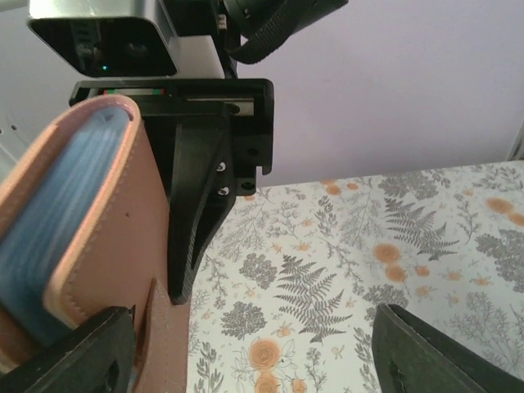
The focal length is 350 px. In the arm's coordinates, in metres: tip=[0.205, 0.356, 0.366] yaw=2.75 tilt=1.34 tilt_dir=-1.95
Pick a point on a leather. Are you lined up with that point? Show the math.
Leather: at (109, 273)
Going straight down, the gripper lands: below the image
Offset right in the image ≈ -0.035 m
Offset up in the image ≈ 0.004 m
Image right, in the arm's axes = (cos(yaw), sin(yaw)) = (cos(2.75), sin(2.75)) = (-0.924, 0.382)
Image up, in the arm's axes = (-sin(yaw), cos(yaw)) = (-0.382, -0.924)
Move = offset right * image right + offset up * image up = -0.035 * (-0.924, 0.382) + 0.004 * (-0.382, -0.924) = (0.031, -0.017) m
New position = tip + move = (0.205, 0.356) + (0.031, -0.017) = (0.236, 0.339) m
Length of the move = sqrt(0.031^2 + (-0.017)^2) = 0.035 m
Lined up (within 0.02 m)? 0.035 >= 0.02, so no
